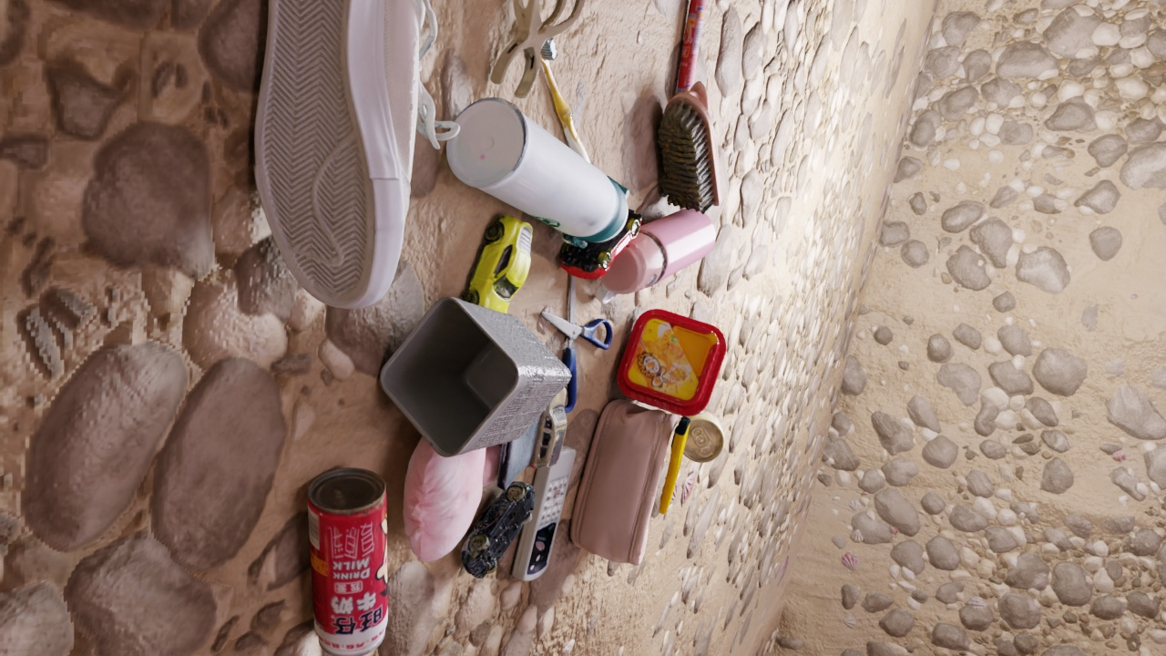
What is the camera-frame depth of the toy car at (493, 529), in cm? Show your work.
Edge pixels: (527, 483), (467, 572)
True size across the line of sight: about 10.4 cm
Apparent size = sqrt((527 - 467)^2 + (572 - 483)^2) = 107 px
Focal length: about 840 px
Distance = focal length * true size / apparent size = 840 * 10.4 / 107 = 81.6 cm
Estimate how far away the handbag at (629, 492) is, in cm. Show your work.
Edge pixels: (643, 406), (602, 558)
True size across the line of sight: about 20.6 cm
Apparent size = sqrt((643 - 602)^2 + (558 - 406)^2) = 157 px
Distance = focal length * true size / apparent size = 840 * 20.6 / 157 = 110.2 cm
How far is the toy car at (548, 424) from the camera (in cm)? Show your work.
Edge pixels: (562, 389), (543, 466)
True size across the line of sight: about 8.0 cm
Apparent size = sqrt((562 - 543)^2 + (466 - 389)^2) = 79 px
Distance = focal length * true size / apparent size = 840 * 8.0 / 79 = 85.1 cm
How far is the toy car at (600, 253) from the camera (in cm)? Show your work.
Edge pixels: (558, 264), (641, 224)
True size across the line of sight: about 9.2 cm
Apparent size = sqrt((641 - 558)^2 + (264 - 224)^2) = 92 px
Distance = focal length * true size / apparent size = 840 * 9.2 / 92 = 84.0 cm
